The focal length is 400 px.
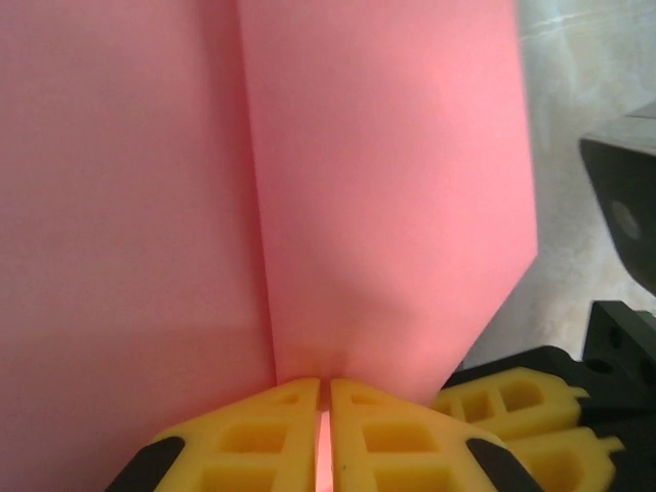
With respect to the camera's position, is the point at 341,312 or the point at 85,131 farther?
the point at 341,312

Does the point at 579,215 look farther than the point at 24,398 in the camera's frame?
Yes

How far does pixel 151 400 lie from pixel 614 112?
0.21m

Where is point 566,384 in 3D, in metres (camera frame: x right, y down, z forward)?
(0.050, 0.028, 0.082)

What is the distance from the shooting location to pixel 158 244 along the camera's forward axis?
69mm

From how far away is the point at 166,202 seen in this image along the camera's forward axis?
0.222 feet

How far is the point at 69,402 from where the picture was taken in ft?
0.22

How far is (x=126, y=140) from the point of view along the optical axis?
0.07m

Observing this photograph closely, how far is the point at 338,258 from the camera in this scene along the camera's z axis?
86 millimetres

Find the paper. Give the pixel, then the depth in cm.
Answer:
[390,205], 8.9 cm

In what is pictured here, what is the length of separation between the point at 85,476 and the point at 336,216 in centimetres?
6.6

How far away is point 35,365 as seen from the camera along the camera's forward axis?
6.3 cm

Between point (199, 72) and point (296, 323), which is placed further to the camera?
point (296, 323)

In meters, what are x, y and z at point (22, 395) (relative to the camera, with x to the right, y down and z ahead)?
(-0.047, 0.023, 0.063)

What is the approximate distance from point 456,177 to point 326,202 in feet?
0.12

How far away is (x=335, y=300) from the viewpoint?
3.44 inches

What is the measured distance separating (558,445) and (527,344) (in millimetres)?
109

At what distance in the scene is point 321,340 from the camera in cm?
8.9
